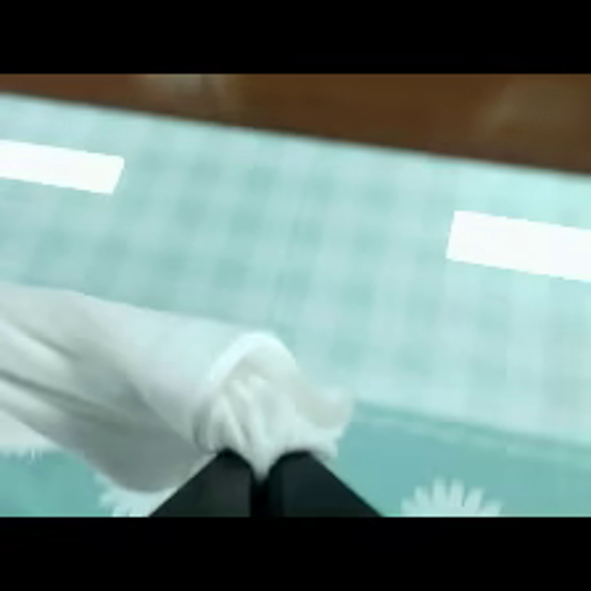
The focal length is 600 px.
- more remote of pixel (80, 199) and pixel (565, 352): pixel (80, 199)
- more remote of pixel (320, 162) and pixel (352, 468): pixel (320, 162)
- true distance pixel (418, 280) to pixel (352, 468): 237 mm
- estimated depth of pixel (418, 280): 715 mm
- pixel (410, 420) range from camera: 648 mm
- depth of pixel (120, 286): 739 mm
